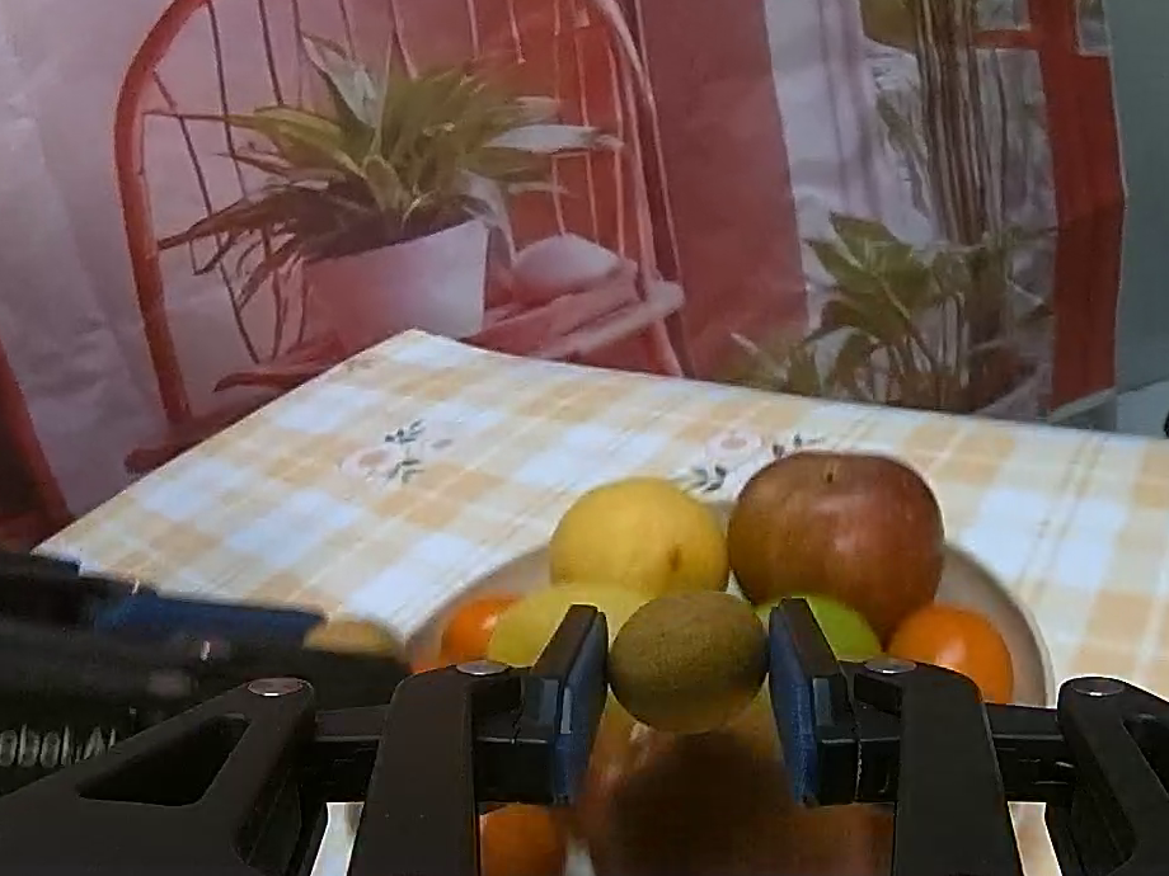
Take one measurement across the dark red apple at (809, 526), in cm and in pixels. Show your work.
Actual span ≈ 6.4 cm
Edges: (736, 505), (942, 566)
Apparent span = √((942 - 736)² + (566 - 505)²) = 215 px
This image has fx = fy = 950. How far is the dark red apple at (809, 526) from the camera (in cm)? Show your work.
Distance = focal length · actual span / apparent span = 950 · 6.4 / 215 = 28.3 cm
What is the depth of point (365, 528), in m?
0.419
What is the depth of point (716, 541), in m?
0.288
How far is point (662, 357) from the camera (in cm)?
80.2
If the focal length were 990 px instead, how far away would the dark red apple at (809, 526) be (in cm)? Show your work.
Distance = focal length · actual span / apparent span = 990 · 6.4 / 215 = 29.5 cm
